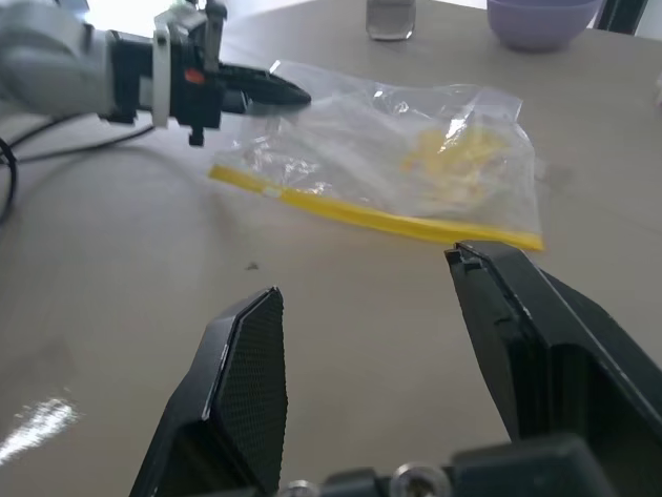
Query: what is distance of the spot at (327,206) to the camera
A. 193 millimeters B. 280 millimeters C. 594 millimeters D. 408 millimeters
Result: B
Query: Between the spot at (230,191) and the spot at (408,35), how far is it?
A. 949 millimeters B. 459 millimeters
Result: B
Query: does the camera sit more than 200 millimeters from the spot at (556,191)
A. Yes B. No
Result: A
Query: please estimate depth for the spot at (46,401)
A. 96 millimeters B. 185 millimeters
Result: B
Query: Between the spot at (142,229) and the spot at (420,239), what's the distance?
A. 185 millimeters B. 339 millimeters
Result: A
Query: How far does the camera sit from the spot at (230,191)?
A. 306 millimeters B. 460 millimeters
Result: A
